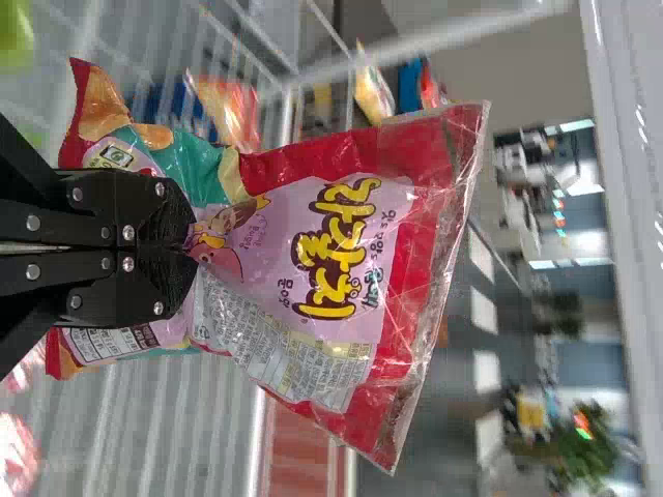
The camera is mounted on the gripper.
[request] What's the distance between point <266, 366> and point <316, 330> in mm? No need to be exact. Return JSON.
[reply] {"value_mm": 26}
[request] Point <316, 330> further away than point <622, 61>? Return JSON.
[reply] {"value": false}
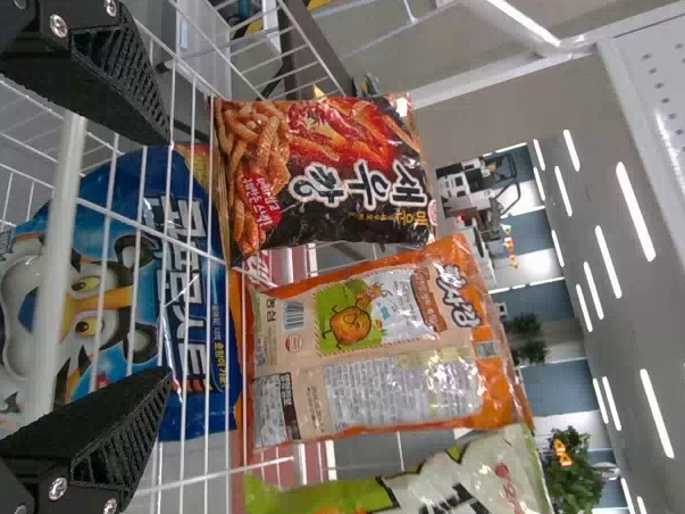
[request] What's the distance between point <77, 155> and point <448, 44> in mm? No need to be exact. Return JSON.
[reply] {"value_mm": 1848}
[request] Point <77, 155> further away than point <653, 67>? Return JSON.
[reply] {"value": false}
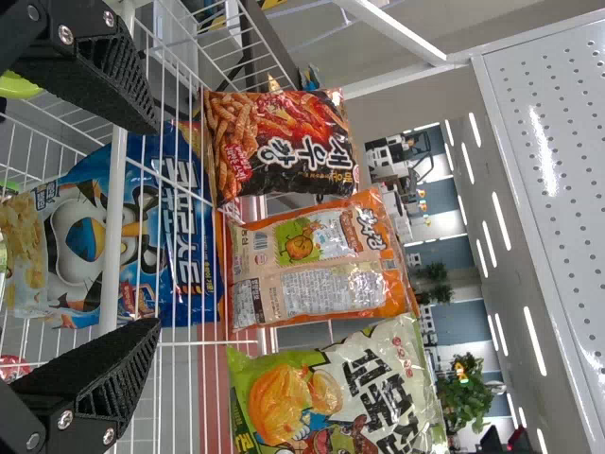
[request] What's the distance between point <532, 76> and point <505, 167> in mm? No need to be exact. Return JSON.
[reply] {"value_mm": 125}
[request] Point <21, 33> further away than point <544, 287>? Return JSON.
[reply] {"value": false}
